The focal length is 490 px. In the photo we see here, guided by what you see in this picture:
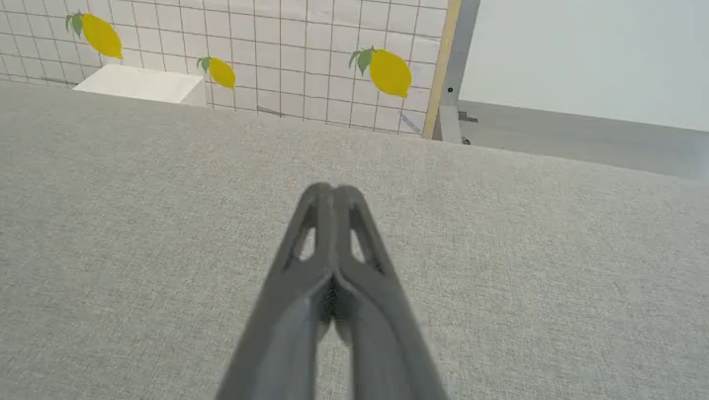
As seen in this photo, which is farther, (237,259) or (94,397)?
(237,259)

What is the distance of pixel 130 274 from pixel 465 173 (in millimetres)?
260

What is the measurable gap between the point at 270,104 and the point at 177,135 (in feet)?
1.955

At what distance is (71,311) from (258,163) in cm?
17.0

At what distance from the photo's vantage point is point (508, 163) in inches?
16.81

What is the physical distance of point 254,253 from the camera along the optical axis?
298mm

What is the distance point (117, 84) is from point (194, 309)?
2.652ft

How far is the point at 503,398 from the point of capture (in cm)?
24.4

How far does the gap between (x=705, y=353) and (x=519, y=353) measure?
10.5 cm

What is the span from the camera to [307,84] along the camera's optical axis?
950 mm

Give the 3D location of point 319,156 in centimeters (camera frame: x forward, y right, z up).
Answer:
(39.6, -2.7, 3.5)

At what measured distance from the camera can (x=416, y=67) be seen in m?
0.898

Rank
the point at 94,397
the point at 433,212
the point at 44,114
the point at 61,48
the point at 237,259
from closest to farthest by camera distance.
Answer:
the point at 94,397 < the point at 237,259 < the point at 433,212 < the point at 44,114 < the point at 61,48

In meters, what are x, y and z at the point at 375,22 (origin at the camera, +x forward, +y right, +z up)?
(0.855, 0.040, 0.318)

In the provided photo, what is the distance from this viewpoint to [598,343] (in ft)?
0.907

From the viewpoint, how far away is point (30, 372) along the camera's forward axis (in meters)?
0.226

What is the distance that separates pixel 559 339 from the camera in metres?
0.275

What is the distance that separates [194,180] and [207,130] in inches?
3.17

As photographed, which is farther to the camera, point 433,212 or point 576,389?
point 433,212

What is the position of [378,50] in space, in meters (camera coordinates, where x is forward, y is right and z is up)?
(0.888, 0.046, 0.275)

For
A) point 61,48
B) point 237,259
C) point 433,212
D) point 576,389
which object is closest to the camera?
point 576,389

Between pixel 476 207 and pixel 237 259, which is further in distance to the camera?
pixel 476 207

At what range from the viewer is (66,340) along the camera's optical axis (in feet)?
0.790
